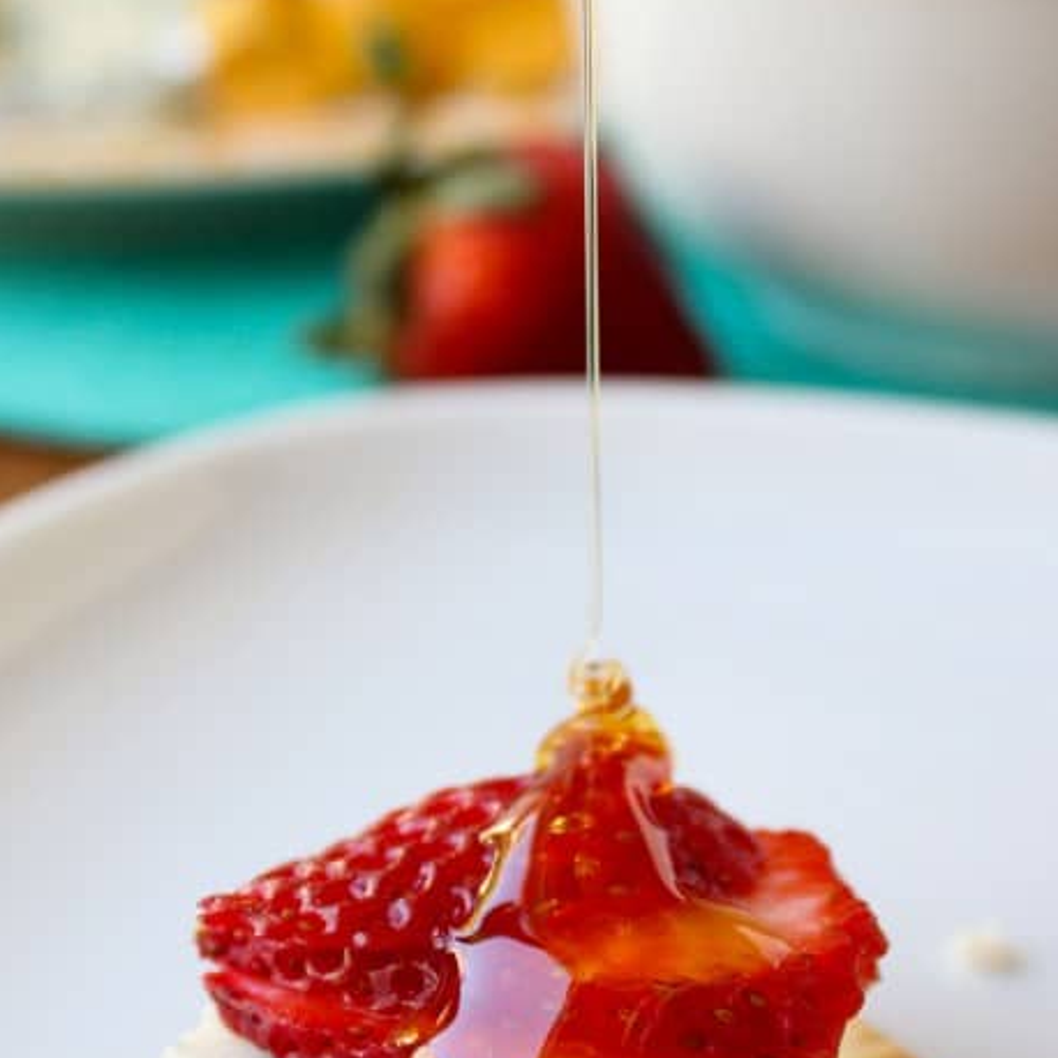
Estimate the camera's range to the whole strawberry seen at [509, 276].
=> 49cm.
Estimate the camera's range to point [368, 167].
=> 53cm.
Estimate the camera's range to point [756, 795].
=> 36cm.
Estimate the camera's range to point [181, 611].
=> 39cm.
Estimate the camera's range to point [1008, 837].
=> 36cm.
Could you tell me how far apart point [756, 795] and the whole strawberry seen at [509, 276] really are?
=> 14cm.
